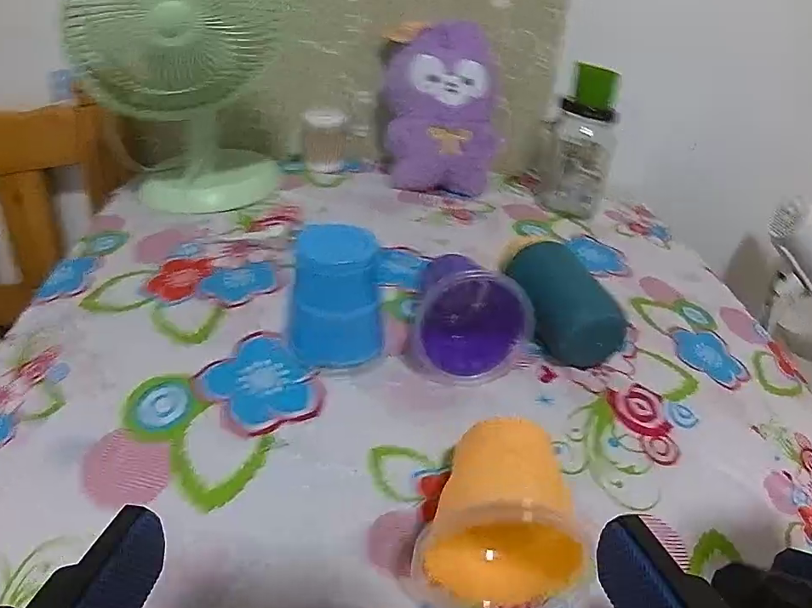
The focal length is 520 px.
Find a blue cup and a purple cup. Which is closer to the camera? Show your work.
Blue cup: at (336, 298), depth ≈ 31.4 cm
Purple cup: at (473, 317), depth ≈ 38.1 cm
Comparison: 31.4 < 38.1
Closer to the camera: blue cup
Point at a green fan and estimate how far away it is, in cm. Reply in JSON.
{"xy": [175, 2], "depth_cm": 34.6}
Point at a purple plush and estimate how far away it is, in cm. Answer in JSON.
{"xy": [440, 79], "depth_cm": 54.3}
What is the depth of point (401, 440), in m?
0.306
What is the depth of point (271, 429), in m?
0.303
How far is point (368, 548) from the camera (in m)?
0.247
